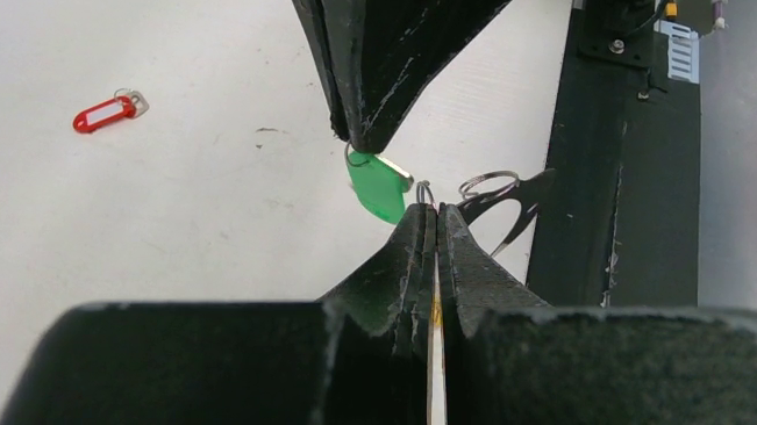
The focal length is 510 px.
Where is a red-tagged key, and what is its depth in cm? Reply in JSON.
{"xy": [112, 110], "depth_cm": 41.3}
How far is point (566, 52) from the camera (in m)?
0.47
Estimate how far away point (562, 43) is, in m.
0.48
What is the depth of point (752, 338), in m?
0.03
